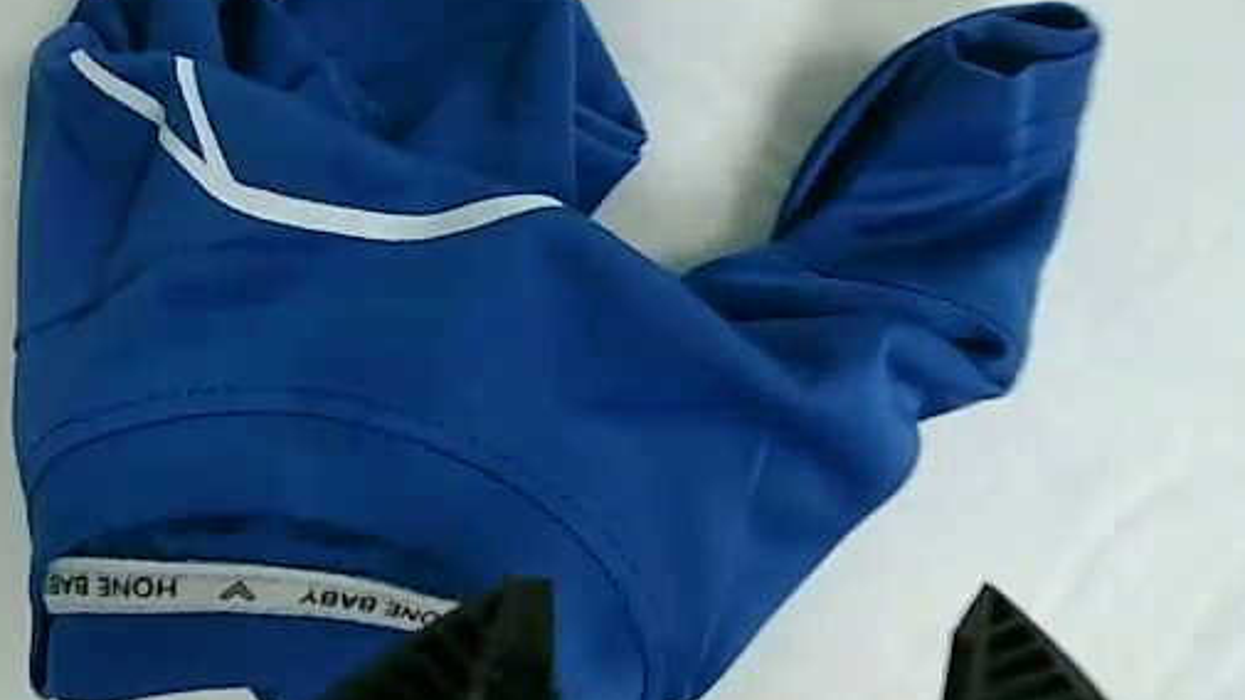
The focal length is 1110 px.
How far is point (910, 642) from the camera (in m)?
0.221
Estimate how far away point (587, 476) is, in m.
0.190
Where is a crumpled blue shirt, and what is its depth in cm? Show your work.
Position in the image: (457, 333)
Opposite edges: (19, 265), (1030, 338)
Size in the image = sqrt((1030 - 19)^2 + (338 - 265)^2) = 1014 px
Real size ≈ 18.0 cm
Depth = focal length * real size / size in the image = 1110 * 18.0 / 1014 = 19.7 cm
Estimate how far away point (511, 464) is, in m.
0.189
